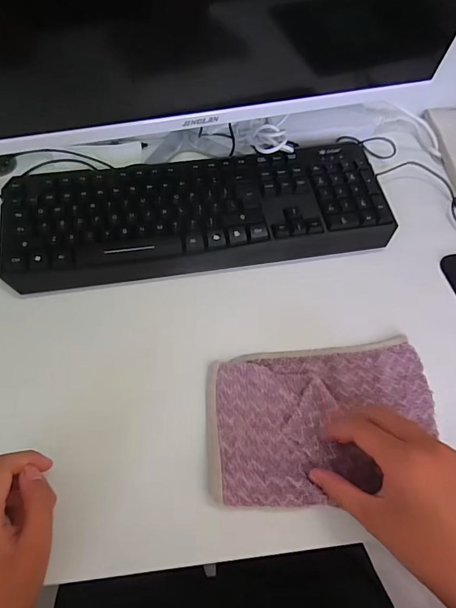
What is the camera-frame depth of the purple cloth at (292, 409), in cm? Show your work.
Edge pixels: (206, 421), (435, 421)
Actual span parallel to the image plane ≈ 20.1 cm
Span in the image = 435 - 206 = 229 px
Focal length ≈ 390 px
Depth = focal length * actual span / span in the image = 390 * 20.1 / 229 = 34.2 cm
